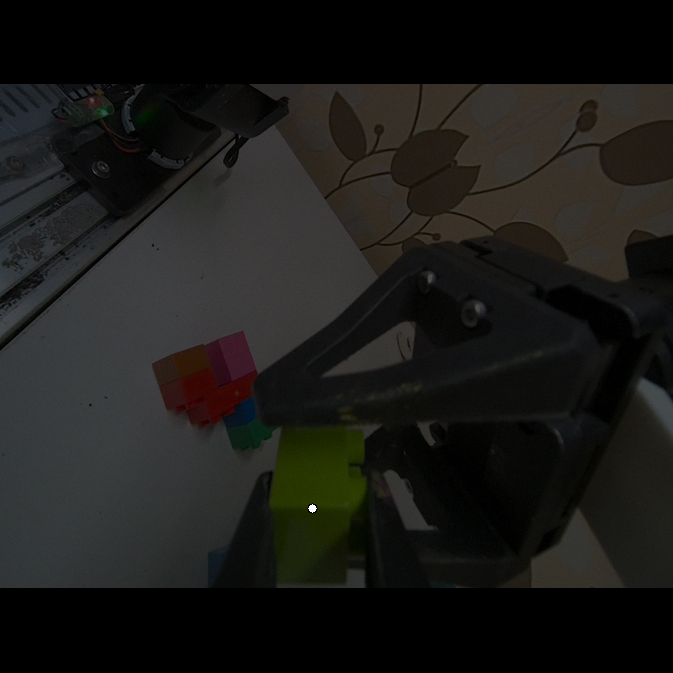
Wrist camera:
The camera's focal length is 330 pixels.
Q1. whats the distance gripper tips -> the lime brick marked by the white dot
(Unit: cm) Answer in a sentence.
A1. The distance separating the lime brick marked by the white dot from the fingertips is 2.0 cm.

